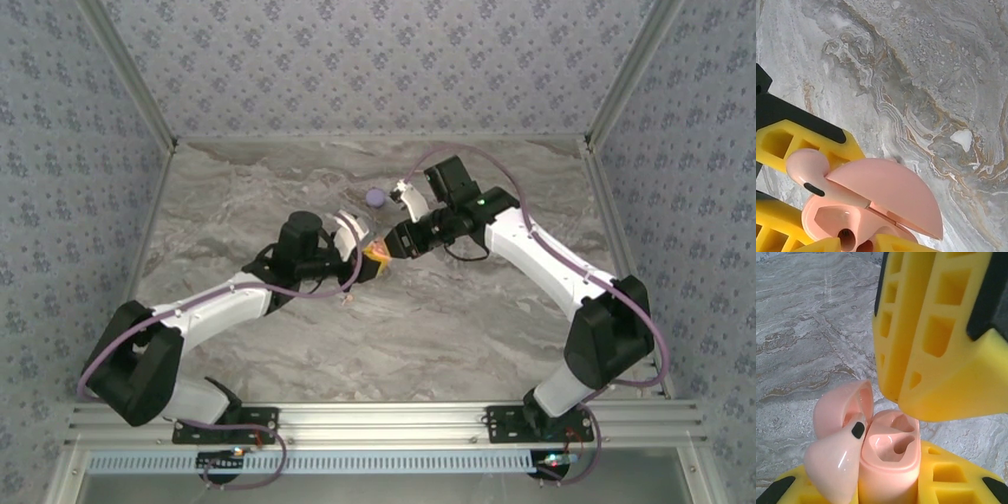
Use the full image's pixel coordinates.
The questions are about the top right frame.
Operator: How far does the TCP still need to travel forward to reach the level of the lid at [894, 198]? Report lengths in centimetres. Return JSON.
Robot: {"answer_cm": 0.5}
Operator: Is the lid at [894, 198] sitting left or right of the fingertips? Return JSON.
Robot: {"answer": "right"}
